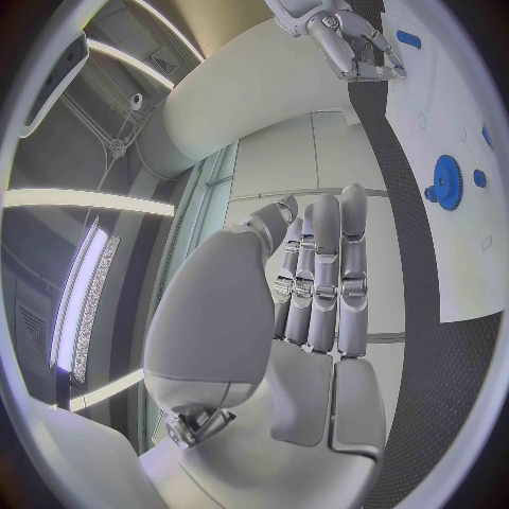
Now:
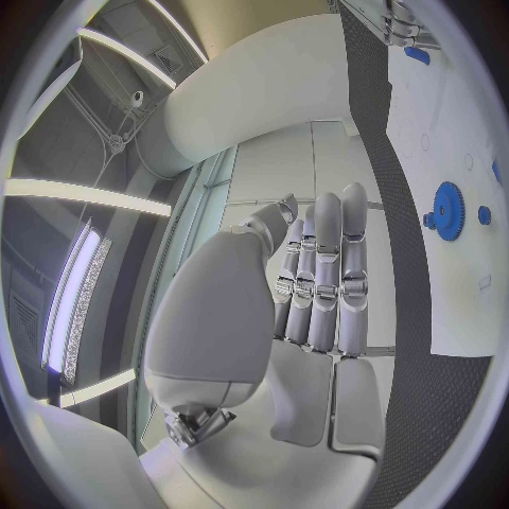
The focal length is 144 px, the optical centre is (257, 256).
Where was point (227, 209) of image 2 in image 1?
[230, 205]
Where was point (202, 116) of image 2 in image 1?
[201, 114]
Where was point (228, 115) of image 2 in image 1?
[228, 111]
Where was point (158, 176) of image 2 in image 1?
[160, 177]
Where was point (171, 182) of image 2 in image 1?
[173, 183]
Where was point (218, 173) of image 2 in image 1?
[220, 170]
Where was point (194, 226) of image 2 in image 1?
[198, 224]
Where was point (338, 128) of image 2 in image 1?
[339, 118]
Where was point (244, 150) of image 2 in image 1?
[245, 145]
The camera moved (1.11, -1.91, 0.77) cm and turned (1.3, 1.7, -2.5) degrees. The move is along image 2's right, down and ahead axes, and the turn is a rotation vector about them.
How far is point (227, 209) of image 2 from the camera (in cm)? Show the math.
Same point in image 1: (230, 205)
Lens distortion: too large to triangulate
Depth ≈ 142.8 cm
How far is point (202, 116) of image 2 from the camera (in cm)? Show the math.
Same point in image 1: (201, 114)
Lens distortion: too large to triangulate
Depth ≈ 101.9 cm
